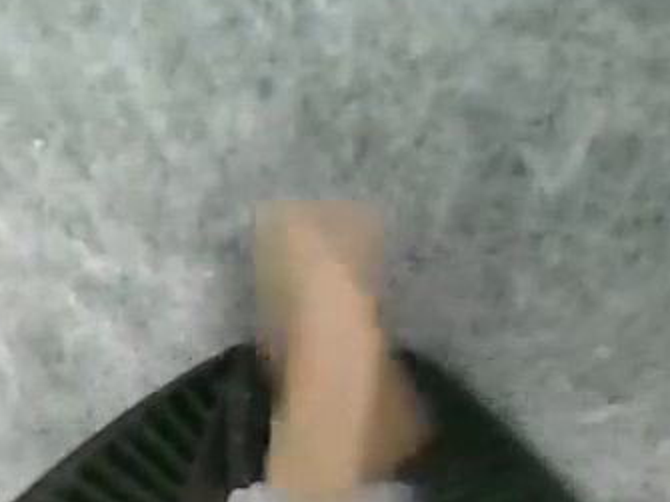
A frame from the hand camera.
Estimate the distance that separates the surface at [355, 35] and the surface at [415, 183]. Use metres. 0.020 metres
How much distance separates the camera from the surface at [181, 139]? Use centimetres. 11.0 centimetres
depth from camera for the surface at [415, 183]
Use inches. 4.4 inches
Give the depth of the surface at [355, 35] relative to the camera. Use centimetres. 10.6 centimetres
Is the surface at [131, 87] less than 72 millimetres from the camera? no
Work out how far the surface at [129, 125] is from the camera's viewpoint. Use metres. 0.109 metres
